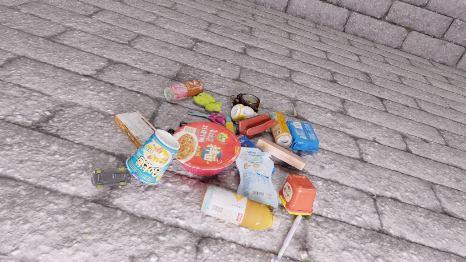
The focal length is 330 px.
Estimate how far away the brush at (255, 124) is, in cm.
110.6
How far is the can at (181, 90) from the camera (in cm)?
118.5
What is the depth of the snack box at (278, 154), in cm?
103.9
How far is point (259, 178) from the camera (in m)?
0.883
